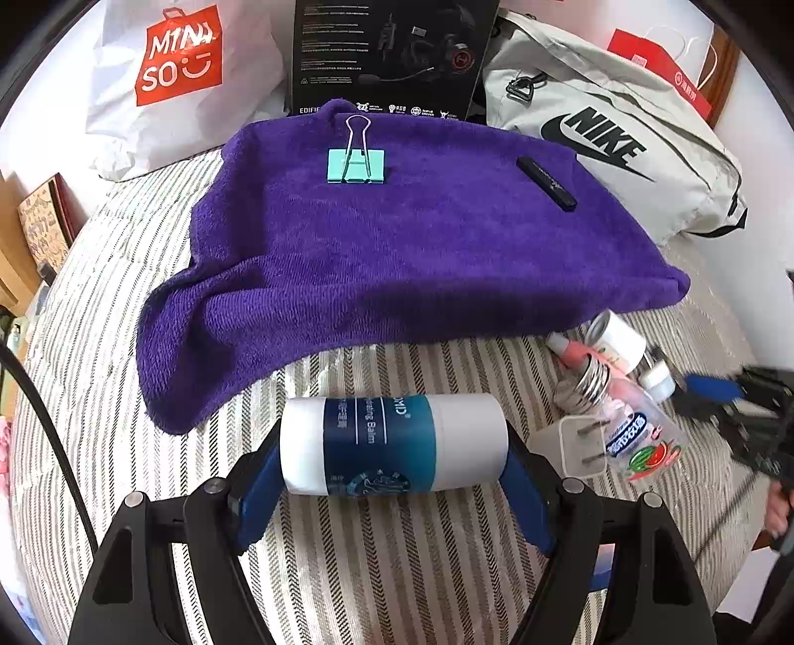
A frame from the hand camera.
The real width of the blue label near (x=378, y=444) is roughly 0.03 metres.
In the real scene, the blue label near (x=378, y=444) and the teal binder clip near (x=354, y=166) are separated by 0.20 metres, point to point.
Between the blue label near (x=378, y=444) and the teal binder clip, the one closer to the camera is the blue label.
